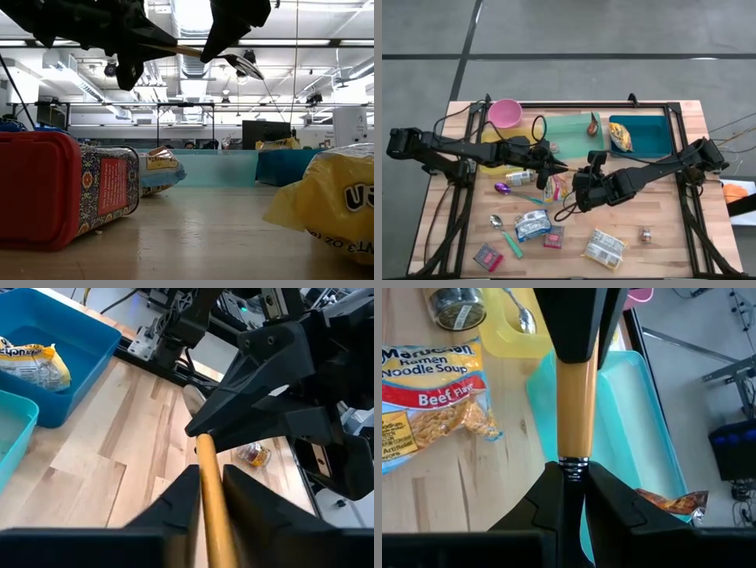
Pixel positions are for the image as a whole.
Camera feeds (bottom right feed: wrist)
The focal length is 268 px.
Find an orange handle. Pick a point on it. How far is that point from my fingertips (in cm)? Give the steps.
Where the fingertips would meet: pixel (579, 477), depth ≈ 10.9 cm
Orange handle: pixel (574, 409), depth ≈ 9.7 cm
Ahead = object depth - fingertip depth = 9.7 - 10.9 = -1.2 cm
Right of the fingertips ≈ -0.3 cm
Down from the fingertips ≈ -2.6 cm
Straight-line distance = sqrt(ahead^2 + right^2 + down^2) = sqrt((-1.2)^2 + (-0.3)^2 + (-2.6)^2) = 2.9 cm
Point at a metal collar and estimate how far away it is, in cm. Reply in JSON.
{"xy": [573, 463], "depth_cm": 9.9}
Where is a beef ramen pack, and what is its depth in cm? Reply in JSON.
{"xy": [416, 401], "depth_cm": 21.5}
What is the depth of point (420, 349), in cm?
23.9
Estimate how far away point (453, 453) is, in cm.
26.9
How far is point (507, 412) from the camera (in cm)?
31.8
